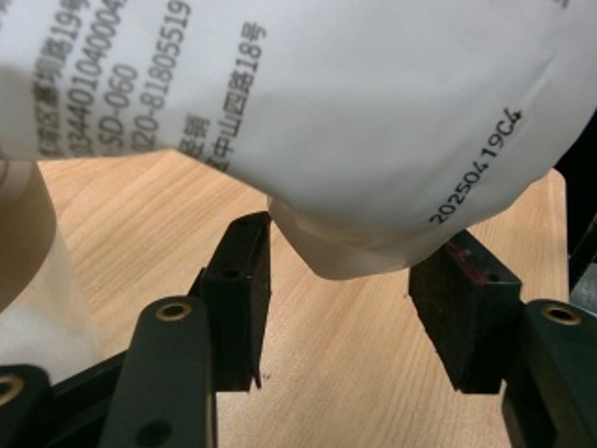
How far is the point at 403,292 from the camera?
19.4 cm

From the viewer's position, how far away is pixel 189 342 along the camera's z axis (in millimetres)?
63

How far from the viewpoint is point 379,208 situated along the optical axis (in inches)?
2.79

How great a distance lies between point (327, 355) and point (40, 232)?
11.4cm

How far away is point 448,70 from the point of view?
60mm

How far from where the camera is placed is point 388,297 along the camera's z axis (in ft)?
0.623

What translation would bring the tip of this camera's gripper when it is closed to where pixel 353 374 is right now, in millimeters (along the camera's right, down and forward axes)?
(11, 50, 43)

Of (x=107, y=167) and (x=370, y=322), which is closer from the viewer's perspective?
(x=370, y=322)

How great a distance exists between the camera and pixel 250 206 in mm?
239

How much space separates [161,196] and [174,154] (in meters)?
0.054

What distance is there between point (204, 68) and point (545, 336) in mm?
65

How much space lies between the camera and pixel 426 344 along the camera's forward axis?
0.170 metres

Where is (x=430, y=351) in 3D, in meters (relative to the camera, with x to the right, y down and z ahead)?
(0.055, 0.053, 0.167)

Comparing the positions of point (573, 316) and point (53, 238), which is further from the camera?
point (53, 238)

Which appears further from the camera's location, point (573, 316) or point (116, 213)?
point (116, 213)

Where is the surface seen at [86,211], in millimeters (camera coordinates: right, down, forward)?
(-116, -7, 222)

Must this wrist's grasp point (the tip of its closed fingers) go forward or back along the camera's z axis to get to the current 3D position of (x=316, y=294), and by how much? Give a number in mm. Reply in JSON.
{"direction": "forward", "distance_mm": 75}

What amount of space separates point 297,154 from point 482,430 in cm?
13.3

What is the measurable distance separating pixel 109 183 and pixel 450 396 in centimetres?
21.6

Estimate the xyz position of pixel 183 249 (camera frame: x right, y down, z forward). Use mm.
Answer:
(-58, 13, 205)

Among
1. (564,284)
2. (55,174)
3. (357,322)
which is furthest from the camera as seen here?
(55,174)

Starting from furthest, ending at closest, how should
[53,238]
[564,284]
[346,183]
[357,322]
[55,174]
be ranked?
[55,174], [564,284], [357,322], [53,238], [346,183]

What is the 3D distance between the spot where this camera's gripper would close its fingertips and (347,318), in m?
0.074

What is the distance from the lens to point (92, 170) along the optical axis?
0.257 meters

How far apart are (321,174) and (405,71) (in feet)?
0.064

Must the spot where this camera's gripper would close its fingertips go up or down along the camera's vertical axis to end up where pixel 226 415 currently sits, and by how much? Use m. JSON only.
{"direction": "down", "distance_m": 0.058}

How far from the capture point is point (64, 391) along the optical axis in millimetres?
61
